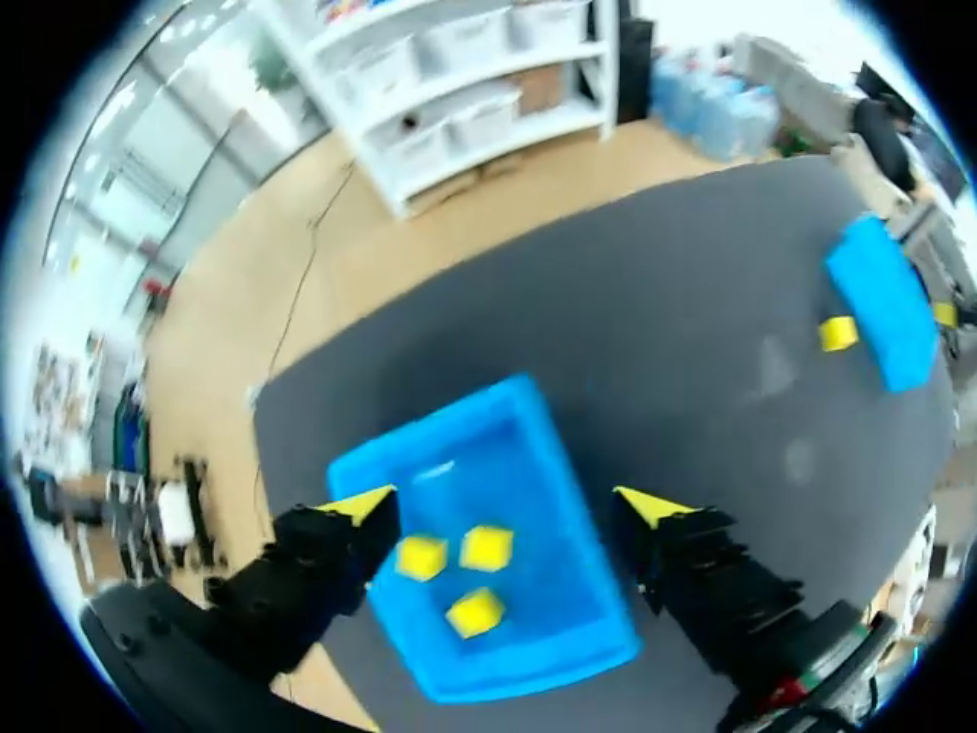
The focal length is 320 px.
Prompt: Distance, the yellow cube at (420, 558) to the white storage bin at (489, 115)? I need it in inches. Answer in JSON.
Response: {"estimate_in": 56.7}

